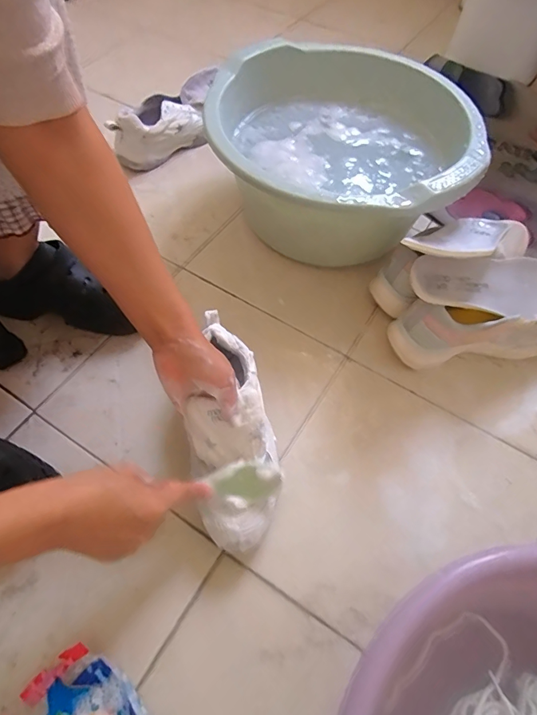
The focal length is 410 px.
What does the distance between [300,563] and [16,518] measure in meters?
0.29

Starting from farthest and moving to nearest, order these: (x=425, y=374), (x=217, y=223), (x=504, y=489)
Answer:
(x=217, y=223)
(x=425, y=374)
(x=504, y=489)

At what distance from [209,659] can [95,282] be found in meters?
0.46

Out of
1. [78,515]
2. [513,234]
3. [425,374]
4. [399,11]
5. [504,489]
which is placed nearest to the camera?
[78,515]

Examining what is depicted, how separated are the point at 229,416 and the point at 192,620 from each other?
215mm

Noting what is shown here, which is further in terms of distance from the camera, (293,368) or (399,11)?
(399,11)

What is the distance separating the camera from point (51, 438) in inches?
20.05

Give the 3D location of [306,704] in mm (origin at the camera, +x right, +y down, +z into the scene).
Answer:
(36, 330, 388)

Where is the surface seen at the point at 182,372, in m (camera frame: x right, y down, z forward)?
(-0.086, 0.015, 0.407)

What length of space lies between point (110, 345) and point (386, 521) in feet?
1.41

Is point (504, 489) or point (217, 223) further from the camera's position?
point (217, 223)

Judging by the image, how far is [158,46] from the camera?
1.24 metres

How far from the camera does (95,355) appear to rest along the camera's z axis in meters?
0.57

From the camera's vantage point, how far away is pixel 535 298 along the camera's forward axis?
529 millimetres

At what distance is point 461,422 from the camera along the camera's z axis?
542 mm

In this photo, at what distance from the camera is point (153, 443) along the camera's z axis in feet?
1.69

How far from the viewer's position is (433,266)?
505 millimetres

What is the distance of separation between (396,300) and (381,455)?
21.6cm

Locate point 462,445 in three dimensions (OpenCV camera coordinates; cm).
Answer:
(25.0, 11.3, 52.7)

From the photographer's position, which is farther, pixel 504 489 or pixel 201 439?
pixel 504 489

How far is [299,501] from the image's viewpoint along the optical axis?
0.48m

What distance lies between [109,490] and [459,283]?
0.45 m

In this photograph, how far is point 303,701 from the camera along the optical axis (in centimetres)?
39.0
